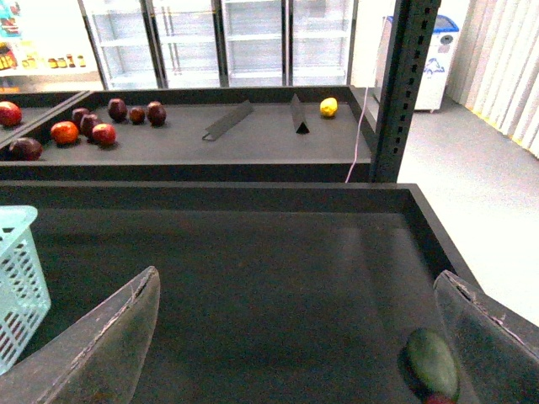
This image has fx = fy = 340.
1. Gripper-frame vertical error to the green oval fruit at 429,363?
32.9 centimetres down
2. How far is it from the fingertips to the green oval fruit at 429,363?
about 43.5 centimetres
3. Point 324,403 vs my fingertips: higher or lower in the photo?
lower
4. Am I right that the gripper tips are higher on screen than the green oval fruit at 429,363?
yes
